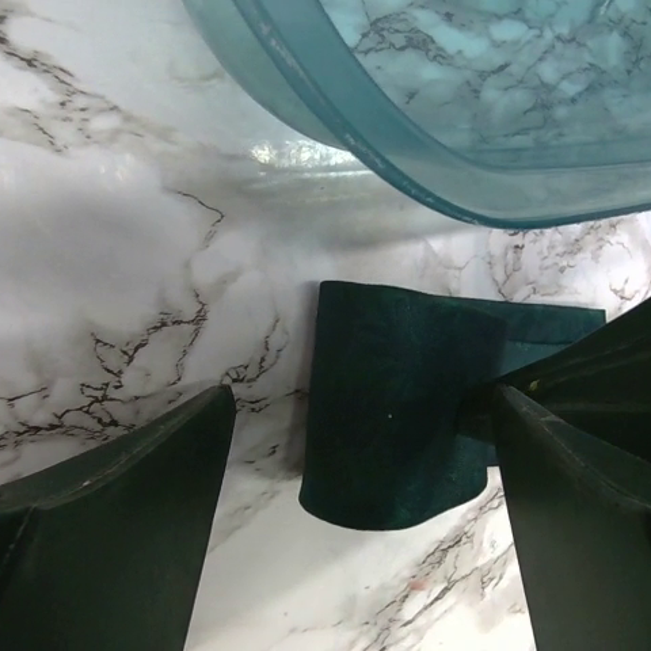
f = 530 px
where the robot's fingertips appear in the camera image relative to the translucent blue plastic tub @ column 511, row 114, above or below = below
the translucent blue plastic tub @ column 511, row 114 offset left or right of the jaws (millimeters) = 61 right
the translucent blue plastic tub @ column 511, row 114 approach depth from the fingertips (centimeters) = 13.2
